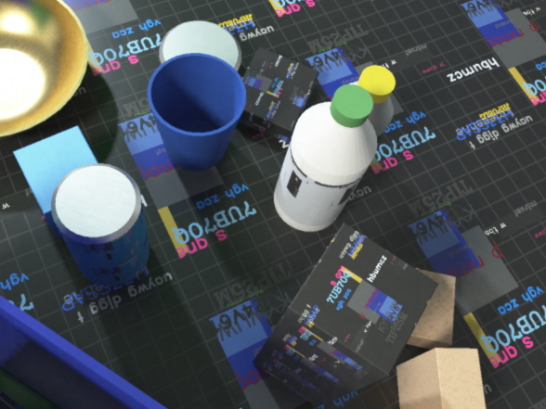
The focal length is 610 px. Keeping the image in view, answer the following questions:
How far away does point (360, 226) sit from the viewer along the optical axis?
0.607m

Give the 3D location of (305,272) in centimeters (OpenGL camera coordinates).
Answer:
(3.2, -6.5, -58.0)

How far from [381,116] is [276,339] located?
0.732 feet

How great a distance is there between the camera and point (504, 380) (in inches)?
22.23

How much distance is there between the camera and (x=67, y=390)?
0.508 meters

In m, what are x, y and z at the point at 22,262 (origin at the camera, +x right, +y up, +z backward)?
(-0.226, -0.052, -0.548)

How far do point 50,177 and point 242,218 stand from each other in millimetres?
181

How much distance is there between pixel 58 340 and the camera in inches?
12.40

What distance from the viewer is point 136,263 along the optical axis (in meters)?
0.526

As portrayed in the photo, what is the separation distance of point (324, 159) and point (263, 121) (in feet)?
0.517

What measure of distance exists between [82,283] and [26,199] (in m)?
0.100

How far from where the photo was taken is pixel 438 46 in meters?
0.713

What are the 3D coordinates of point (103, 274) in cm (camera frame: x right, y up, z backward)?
(-14.4, -6.0, -51.3)

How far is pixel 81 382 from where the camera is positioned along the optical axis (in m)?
0.512

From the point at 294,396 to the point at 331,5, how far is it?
44.8 cm

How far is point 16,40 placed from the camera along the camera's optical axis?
24.90 inches

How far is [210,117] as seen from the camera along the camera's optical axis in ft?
2.025

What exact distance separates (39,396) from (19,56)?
0.362 m
